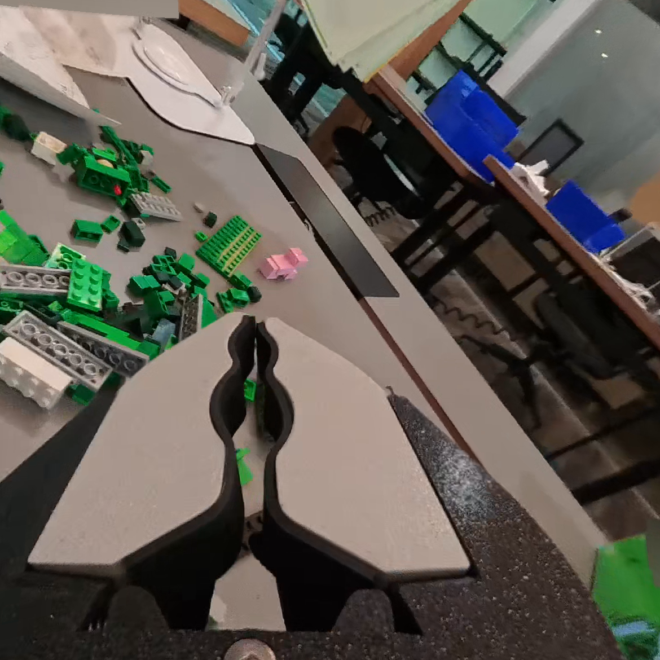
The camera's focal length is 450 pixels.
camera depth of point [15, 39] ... 0.280 m
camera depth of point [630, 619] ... 0.371 m
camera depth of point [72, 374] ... 0.188 m
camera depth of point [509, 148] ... 3.714 m
